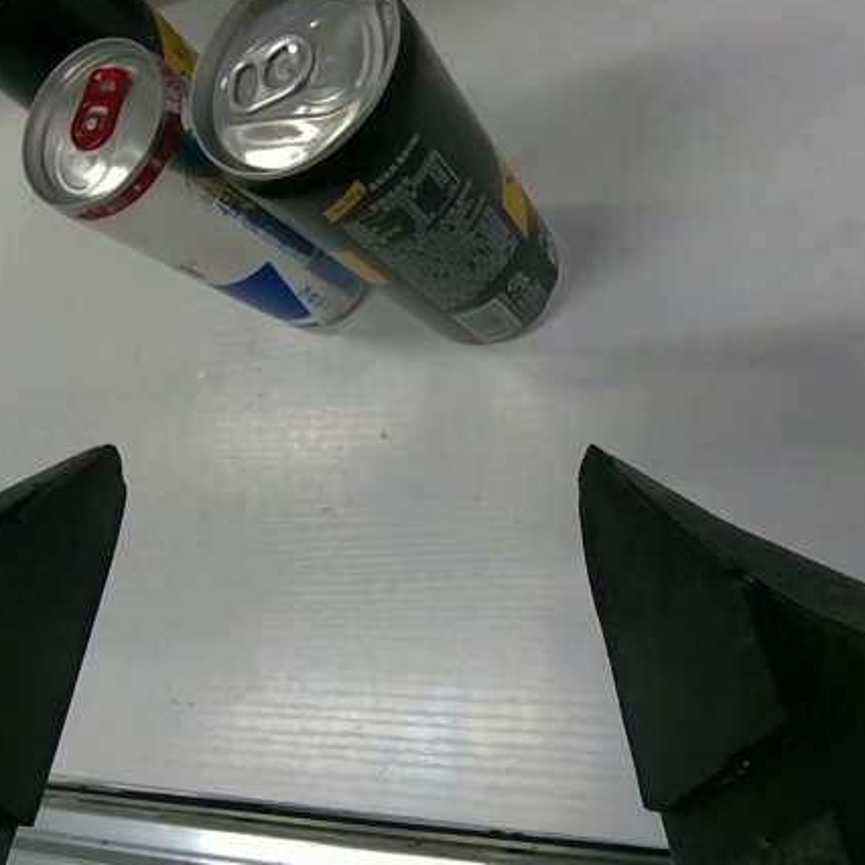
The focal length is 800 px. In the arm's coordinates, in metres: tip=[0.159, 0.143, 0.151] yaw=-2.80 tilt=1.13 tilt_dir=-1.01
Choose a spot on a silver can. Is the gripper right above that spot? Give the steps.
Silver can: pixel (112, 159)
Where the gripper would land: (544, 504)
Offset right in the picture ≈ -0.082 m
Offset up in the picture ≈ 0.089 m
Picture right, in the arm's axes = (cos(yaw), sin(yaw)) = (cos(-2.80), sin(-2.80)) = (-0.942, -0.335)
Picture up, in the arm's axes = (-sin(yaw), cos(yaw)) = (0.335, -0.942)
Move = offset right × picture right + offset up × picture up = -0.082 × (-0.942, -0.335) + 0.089 × (0.335, -0.942) = (0.107, -0.056) m
New position = tip + move = (0.159, 0.143) + (0.107, -0.056) = (0.266, 0.087) m
Length of the move = √(0.107² + (-0.056)²) = 0.121 m
Lined up (within 0.02 m)? 0.121 ≥ 0.02, so no
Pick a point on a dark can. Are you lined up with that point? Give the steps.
Dark can: pixel (329, 112)
Where the gripper would land: (544, 504)
Offset right in the picture ≈ -0.008 m
Offset up in the picture ≈ 0.077 m
Picture right, in the arm's axes = (cos(yaw), sin(yaw)) = (cos(-2.80), sin(-2.80)) = (-0.942, -0.335)
Picture up, in the arm's axes = (-sin(yaw), cos(yaw)) = (0.335, -0.942)
Move = offset right × picture right + offset up × picture up = -0.008 × (-0.942, -0.335) + 0.077 × (0.335, -0.942) = (0.033, -0.070) m
New position = tip + move = (0.159, 0.143) + (0.033, -0.070) = (0.192, 0.073) m
Length of the move = √(0.033² + (-0.070)²) = 0.077 m
Lined up (within 0.02 m)? 0.077 ≥ 0.02, so no
